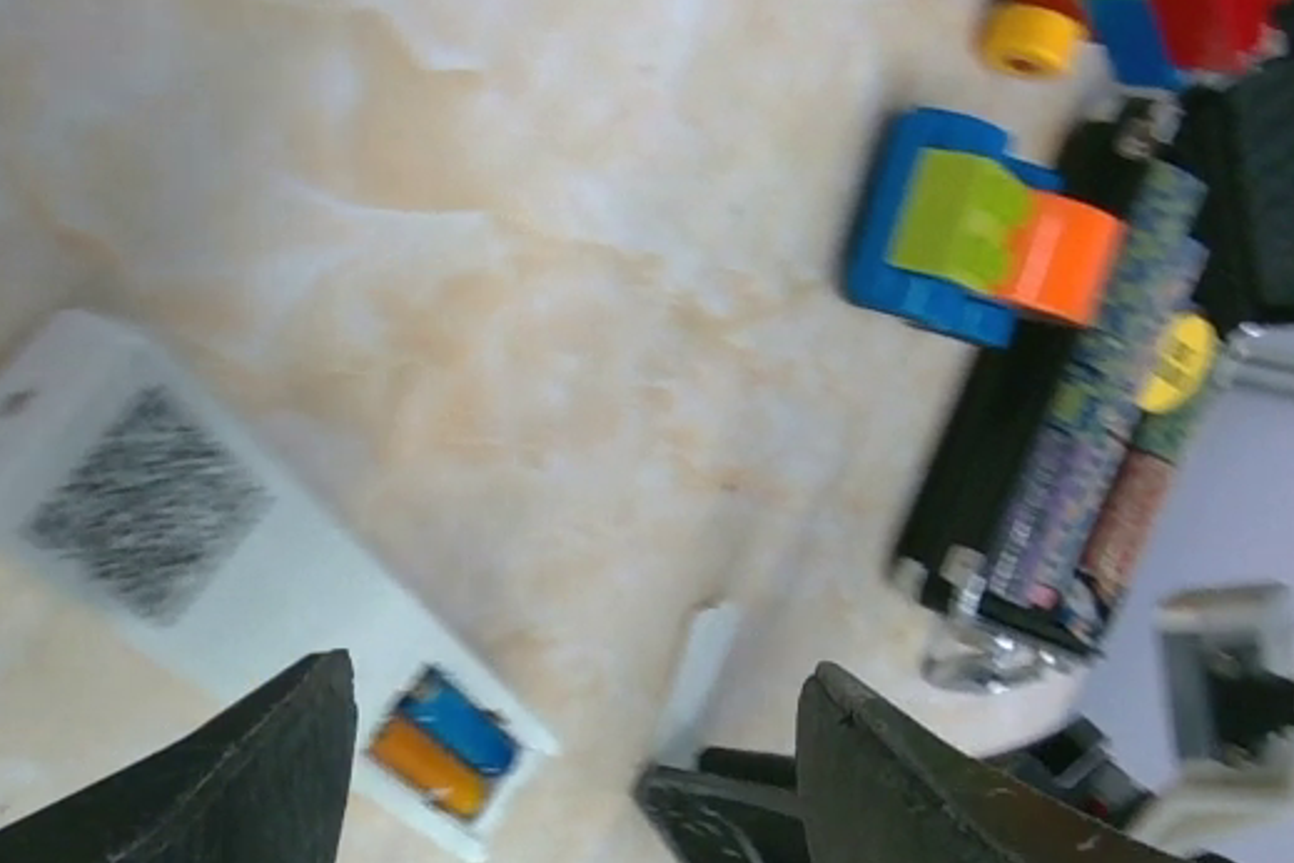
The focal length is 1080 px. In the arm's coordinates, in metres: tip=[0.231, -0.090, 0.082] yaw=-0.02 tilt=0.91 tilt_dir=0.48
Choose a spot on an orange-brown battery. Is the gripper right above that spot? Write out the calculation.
Orange-brown battery: pixel (412, 754)
Spot straight below the gripper: (334, 569)
Offset right in the picture ~ 0.016 m
Offset up in the picture ~ -0.049 m
Picture right, in the arm's axes = (cos(yaw), sin(yaw)) = (cos(-0.02), sin(-0.02)) = (1.000, -0.020)
Picture up, in the arm's axes = (-sin(yaw), cos(yaw)) = (0.020, 1.000)
Move = offset right * picture right + offset up * picture up = 0.016 * (1.000, -0.020) + (-0.049) * (0.020, 1.000) = (0.015, -0.049) m
Goal = tip + move = (0.231, -0.090) + (0.015, -0.049) = (0.246, -0.139) m
Distance to move = sqrt(0.015**2 + (-0.049)**2) = 0.051 m
Lined up (within 0.02 m)? 0.051 >= 0.02, so no
